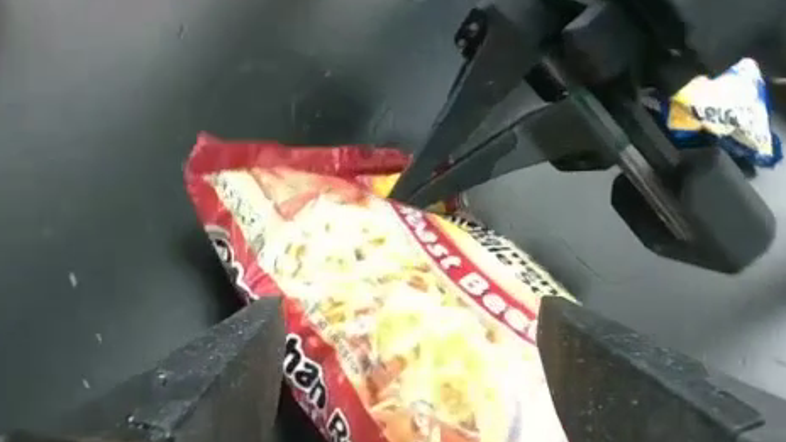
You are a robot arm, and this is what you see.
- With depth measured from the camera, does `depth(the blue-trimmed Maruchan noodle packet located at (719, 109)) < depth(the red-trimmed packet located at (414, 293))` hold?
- No.
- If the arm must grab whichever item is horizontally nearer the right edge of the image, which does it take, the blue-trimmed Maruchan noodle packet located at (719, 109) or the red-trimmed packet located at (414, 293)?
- The blue-trimmed Maruchan noodle packet.
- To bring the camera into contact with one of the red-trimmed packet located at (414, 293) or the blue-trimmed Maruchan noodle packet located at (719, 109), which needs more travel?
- The blue-trimmed Maruchan noodle packet.
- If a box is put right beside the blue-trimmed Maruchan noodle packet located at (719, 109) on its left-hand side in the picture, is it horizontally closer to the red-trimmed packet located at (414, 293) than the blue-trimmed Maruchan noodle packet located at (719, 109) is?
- Yes.
